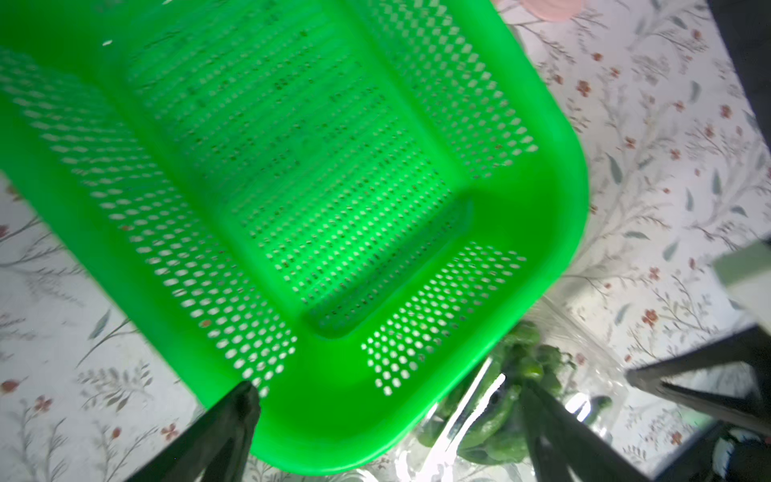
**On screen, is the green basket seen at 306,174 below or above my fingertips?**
Above

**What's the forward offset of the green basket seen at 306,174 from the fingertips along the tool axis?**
18.0 cm

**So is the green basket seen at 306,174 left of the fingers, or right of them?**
Left

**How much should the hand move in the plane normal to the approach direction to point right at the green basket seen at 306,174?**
7.0 cm left and 2.7 cm up

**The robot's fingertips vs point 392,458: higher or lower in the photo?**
Higher

